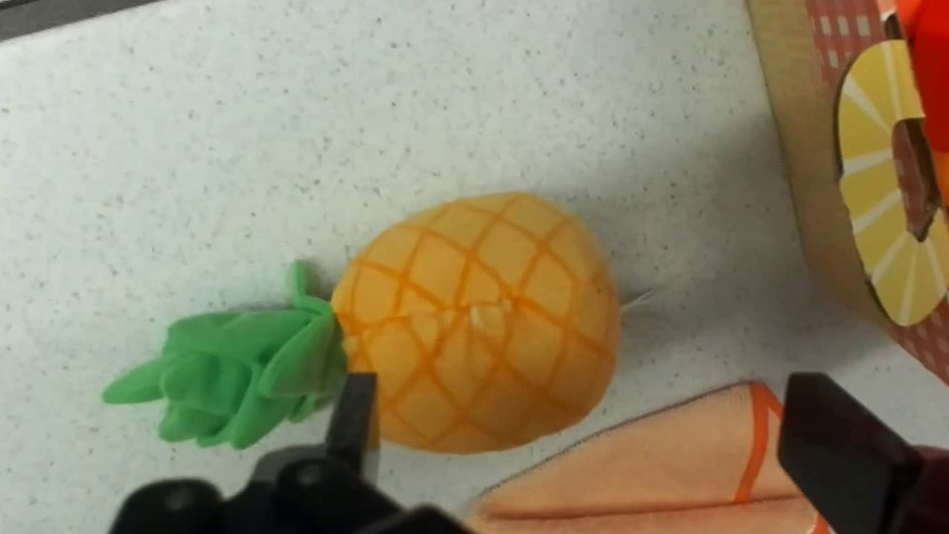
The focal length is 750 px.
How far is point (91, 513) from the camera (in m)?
0.284
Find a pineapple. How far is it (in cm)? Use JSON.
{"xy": [473, 312], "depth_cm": 21.8}
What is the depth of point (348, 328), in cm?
24.1
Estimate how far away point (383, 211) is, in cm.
28.0
